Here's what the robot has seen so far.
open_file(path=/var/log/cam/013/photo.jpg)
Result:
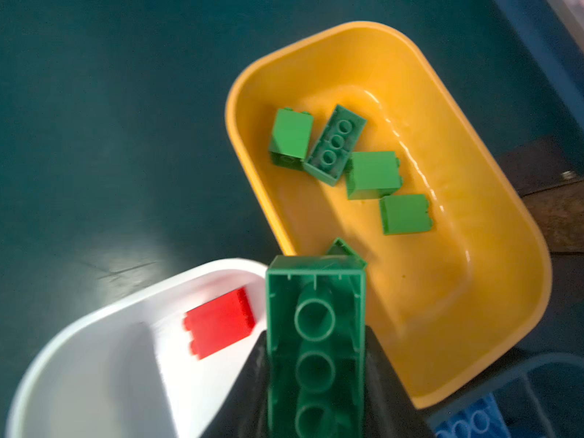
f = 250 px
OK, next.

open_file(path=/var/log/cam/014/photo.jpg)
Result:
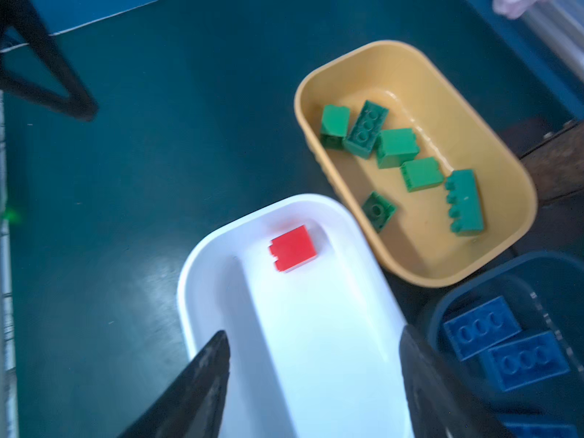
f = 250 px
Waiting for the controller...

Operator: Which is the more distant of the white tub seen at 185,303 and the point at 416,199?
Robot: point at 416,199
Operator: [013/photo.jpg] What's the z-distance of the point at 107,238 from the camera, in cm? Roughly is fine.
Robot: 23
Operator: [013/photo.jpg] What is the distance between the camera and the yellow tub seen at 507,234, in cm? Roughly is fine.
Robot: 18
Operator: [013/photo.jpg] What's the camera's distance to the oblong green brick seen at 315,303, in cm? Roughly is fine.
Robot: 8
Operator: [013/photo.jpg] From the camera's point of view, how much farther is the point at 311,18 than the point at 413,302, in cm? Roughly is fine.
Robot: 5
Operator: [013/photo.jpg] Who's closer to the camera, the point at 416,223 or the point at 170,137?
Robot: point at 416,223
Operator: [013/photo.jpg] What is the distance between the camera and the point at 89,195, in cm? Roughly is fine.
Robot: 23
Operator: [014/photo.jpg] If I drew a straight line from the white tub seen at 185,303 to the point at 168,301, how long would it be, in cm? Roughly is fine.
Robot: 9
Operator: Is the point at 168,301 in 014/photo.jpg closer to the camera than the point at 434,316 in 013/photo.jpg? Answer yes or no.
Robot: No.
